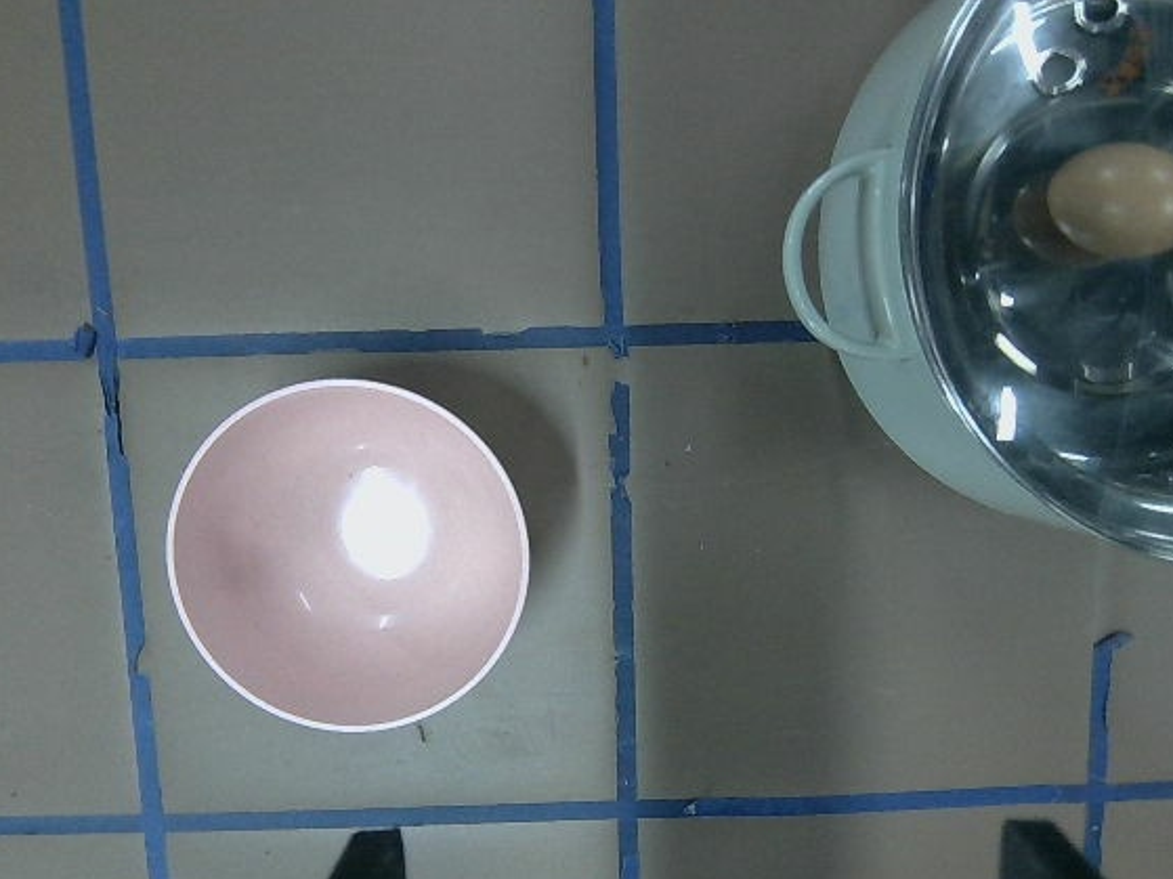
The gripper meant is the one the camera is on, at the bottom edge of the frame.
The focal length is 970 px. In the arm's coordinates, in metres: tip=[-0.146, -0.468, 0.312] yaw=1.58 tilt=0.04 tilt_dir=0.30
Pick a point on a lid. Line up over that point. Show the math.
Lid: pixel (1092, 225)
Spot straight below the gripper: (638, 527)
Offset right in the picture: about 0.136 m
Offset up in the picture: about 0.120 m
Picture right, in the arm's axes = (cos(yaw), sin(yaw)) = (cos(1.58), sin(1.58)) = (-0.009, 1.000)
Picture up, in the arm's axes = (-sin(yaw), cos(yaw)) = (-1.000, -0.009)
Move = offset right * picture right + offset up * picture up = 0.136 * (-0.009, 1.000) + 0.120 * (-1.000, -0.009) = (-0.121, 0.135) m
Goal = tip + move = (-0.146, -0.468) + (-0.121, 0.135) = (-0.267, -0.333) m
Distance to move = sqrt((-0.121)^2 + 0.135^2) = 0.181 m
Lined up already (within 0.02 m)? 0.181 >= 0.02, so no
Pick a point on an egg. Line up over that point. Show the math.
Egg: pixel (1125, 200)
Spot straight below the gripper: (638, 527)
Offset right in the picture: about 0.143 m
Offset up in the picture: about 0.127 m
Picture right, in the arm's axes = (cos(yaw), sin(yaw)) = (cos(1.58), sin(1.58)) = (-0.009, 1.000)
Picture up, in the arm's axes = (-sin(yaw), cos(yaw)) = (-1.000, -0.009)
Move = offset right * picture right + offset up * picture up = 0.143 * (-0.009, 1.000) + 0.127 * (-1.000, -0.009) = (-0.128, 0.142) m
Goal = tip + move = (-0.146, -0.468) + (-0.128, 0.142) = (-0.274, -0.326) m
Distance to move = sqrt((-0.128)^2 + 0.142^2) = 0.191 m
Lined up already (within 0.02 m)? 0.191 >= 0.02, so no
